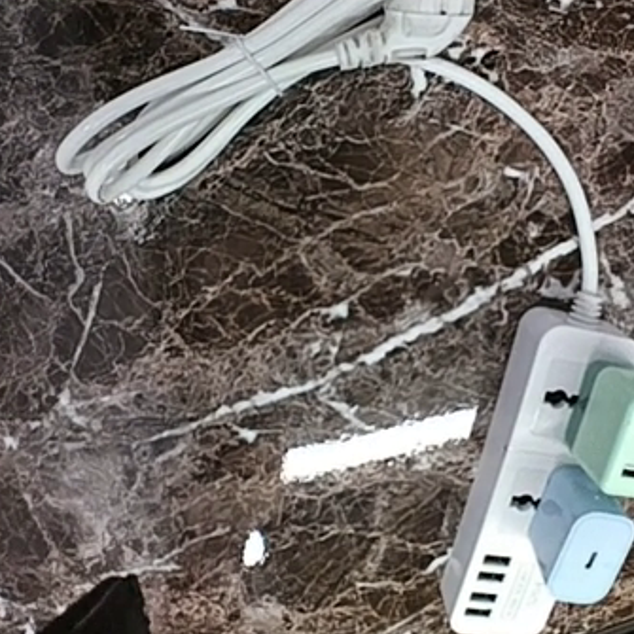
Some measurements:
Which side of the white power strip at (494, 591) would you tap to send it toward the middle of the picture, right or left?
right

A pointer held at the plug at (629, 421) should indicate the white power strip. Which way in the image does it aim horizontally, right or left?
left

